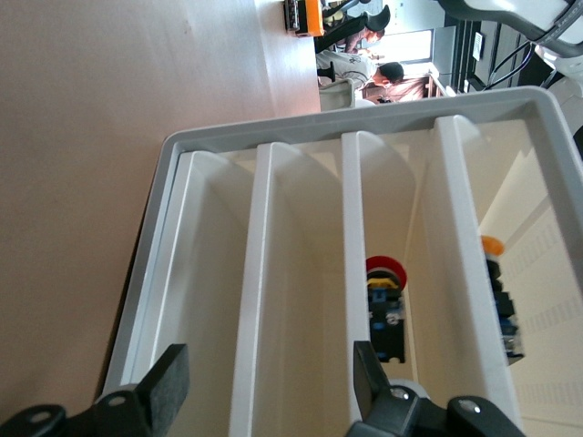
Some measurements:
Of the stacked drawer fronts @ column 264, row 272 and the red-capped button @ column 386, row 272, which is nearer to your fingertips?
the stacked drawer fronts

